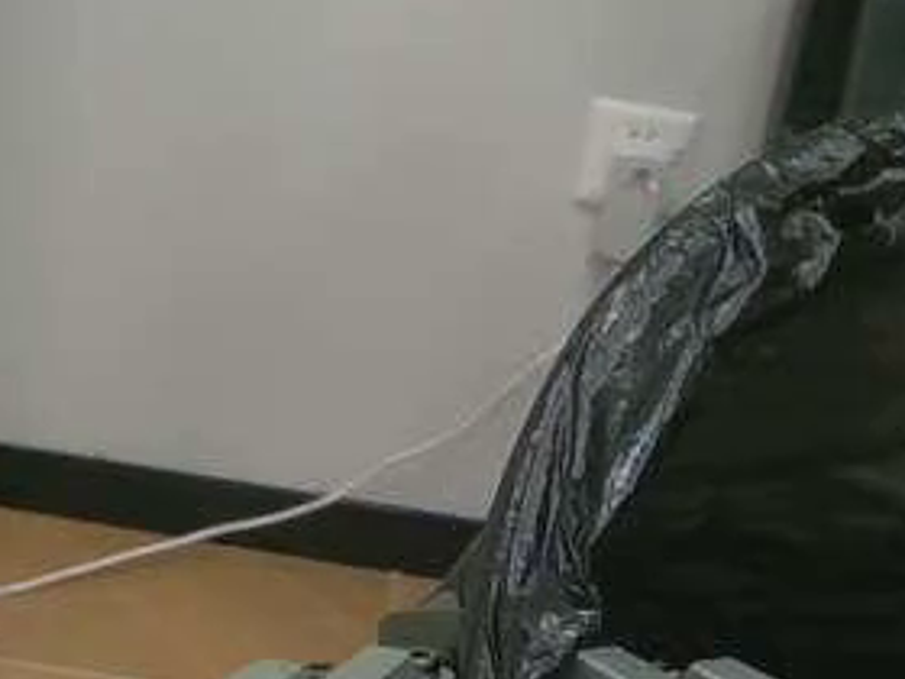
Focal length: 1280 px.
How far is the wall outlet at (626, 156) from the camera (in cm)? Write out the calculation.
Real size ≈ 7.3 cm
Endpoints: (582, 149), (675, 165)
Size in pixels = sqrt((675 - 582)^2 + (165 - 149)^2) = 94 px
Distance from the camera = focal length * real size / size in pixels = 1280 * 7.3 / 94 = 99.4 cm
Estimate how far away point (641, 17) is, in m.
0.989
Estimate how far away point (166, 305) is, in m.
1.070
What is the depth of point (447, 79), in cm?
100.7
